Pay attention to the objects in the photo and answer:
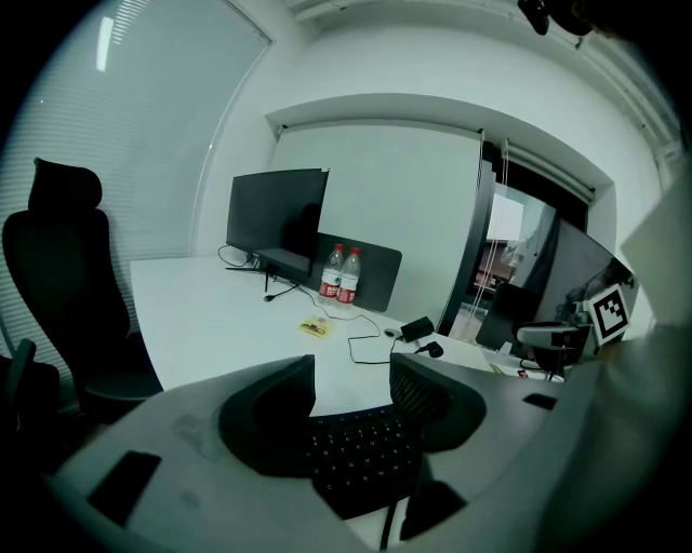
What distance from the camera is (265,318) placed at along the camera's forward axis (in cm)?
39.3

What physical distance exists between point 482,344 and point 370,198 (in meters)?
0.78

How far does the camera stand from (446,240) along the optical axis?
0.65 metres

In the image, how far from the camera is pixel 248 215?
630 mm

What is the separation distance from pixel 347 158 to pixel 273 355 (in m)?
0.93

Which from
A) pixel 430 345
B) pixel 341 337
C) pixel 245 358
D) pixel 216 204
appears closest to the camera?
pixel 245 358

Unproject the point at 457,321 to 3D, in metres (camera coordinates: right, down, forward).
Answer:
(0.575, 0.235, 0.744)

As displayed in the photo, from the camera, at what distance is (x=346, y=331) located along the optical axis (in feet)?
1.43

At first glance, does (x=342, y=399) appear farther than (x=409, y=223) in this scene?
No

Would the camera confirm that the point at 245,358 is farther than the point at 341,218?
No

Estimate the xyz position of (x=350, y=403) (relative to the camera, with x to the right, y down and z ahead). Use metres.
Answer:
(0.005, 0.200, 0.218)

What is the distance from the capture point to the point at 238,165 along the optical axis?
2.512ft

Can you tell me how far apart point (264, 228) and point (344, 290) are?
0.40 meters

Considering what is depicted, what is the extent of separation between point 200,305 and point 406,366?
1.650ft

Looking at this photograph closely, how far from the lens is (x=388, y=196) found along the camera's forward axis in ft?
2.34

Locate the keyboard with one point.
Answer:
(362, 458)

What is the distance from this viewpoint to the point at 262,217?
0.59 meters

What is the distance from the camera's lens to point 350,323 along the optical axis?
1.591 ft
